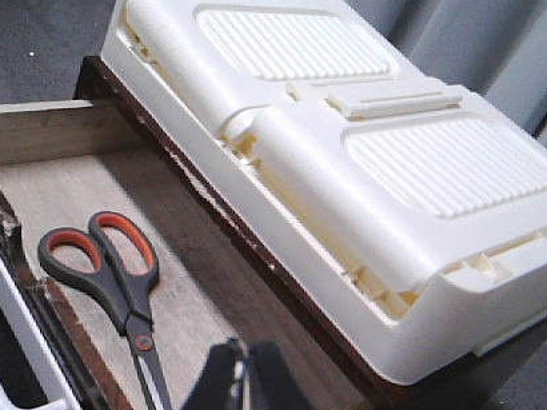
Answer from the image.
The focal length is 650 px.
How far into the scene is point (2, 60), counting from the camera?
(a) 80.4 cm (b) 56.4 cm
a
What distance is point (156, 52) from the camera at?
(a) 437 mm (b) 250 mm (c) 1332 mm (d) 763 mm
a
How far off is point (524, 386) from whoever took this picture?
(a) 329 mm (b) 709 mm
b
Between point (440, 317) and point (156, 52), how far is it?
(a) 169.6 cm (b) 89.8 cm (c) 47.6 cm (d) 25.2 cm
d
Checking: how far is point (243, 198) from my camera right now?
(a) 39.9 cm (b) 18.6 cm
a
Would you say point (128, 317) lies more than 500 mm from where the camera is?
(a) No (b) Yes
a
